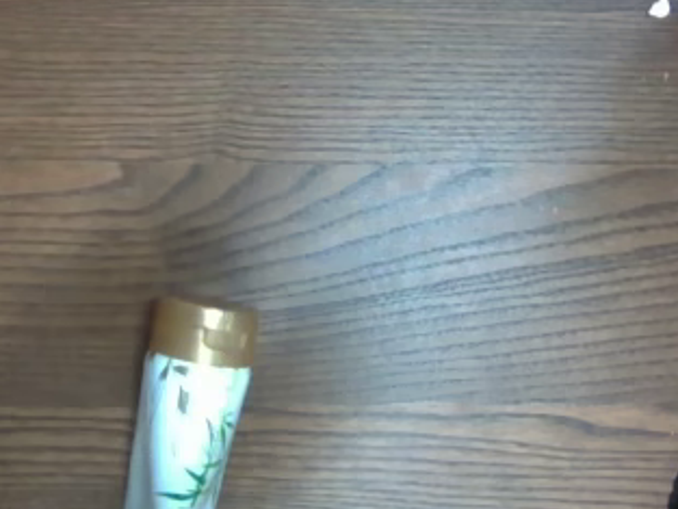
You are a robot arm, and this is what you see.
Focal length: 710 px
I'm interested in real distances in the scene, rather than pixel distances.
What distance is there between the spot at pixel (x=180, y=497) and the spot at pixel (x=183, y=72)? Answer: Roughly 20.3 cm.
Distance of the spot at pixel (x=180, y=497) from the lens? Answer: Roughly 29.5 cm.
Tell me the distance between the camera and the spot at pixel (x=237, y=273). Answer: Roughly 34.8 cm.
